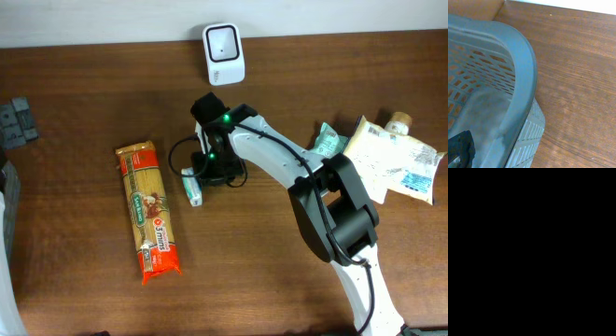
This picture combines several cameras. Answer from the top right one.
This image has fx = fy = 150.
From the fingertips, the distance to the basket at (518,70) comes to 2.6 inches.
